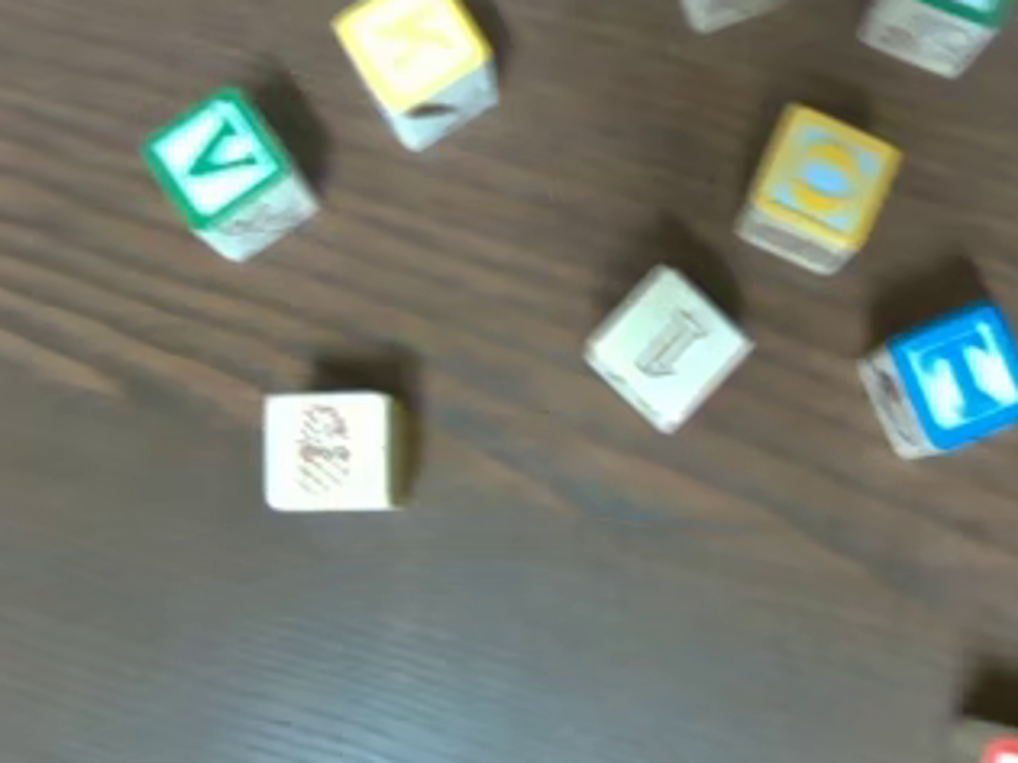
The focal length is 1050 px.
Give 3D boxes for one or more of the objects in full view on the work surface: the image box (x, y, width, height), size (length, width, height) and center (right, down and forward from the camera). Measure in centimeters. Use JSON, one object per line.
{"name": "yellow letter block", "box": [737, 103, 165, 172], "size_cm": [3.3, 3.2, 3.1], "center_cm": [8.2, -5.0, 28.8]}
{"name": "white letter block", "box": [142, 87, 178, 175], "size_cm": [3.3, 3.2, 3.1], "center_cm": [-7.5, -5.5, 30.0]}

